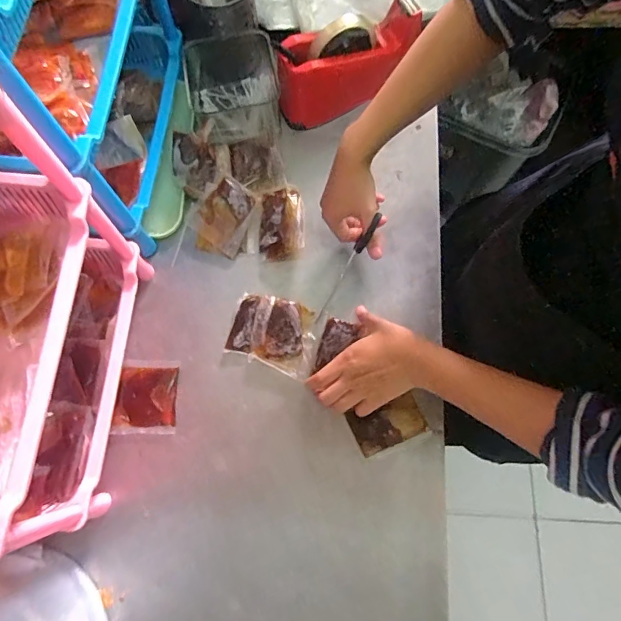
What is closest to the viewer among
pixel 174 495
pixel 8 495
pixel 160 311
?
pixel 8 495

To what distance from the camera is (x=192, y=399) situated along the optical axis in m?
0.538

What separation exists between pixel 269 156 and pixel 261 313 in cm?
21.8

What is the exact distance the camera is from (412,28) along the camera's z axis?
57.5 cm

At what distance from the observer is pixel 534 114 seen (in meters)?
0.866

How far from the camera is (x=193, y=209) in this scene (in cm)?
58.2

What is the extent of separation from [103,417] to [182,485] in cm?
12.0

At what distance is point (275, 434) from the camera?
536 millimetres

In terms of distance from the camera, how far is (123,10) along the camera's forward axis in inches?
17.41

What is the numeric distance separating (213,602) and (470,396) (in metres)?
0.359

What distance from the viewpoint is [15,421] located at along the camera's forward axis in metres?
0.380

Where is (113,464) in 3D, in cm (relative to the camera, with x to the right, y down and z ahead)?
(-22.3, 17.4, 50.9)

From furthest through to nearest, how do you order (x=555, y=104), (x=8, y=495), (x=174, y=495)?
(x=555, y=104)
(x=174, y=495)
(x=8, y=495)

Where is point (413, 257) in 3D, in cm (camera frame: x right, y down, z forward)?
(13.2, -7.0, 58.5)

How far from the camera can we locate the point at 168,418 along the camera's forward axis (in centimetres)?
52.6

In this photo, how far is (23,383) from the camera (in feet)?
1.268

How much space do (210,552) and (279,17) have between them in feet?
2.331

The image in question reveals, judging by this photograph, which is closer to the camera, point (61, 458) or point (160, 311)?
point (61, 458)

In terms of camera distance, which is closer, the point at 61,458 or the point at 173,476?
the point at 61,458

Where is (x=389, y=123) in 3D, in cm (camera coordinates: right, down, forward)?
(7.8, -18.9, 44.9)

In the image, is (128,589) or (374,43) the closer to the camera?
(128,589)

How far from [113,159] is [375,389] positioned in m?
0.455

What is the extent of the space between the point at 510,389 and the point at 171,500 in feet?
1.246
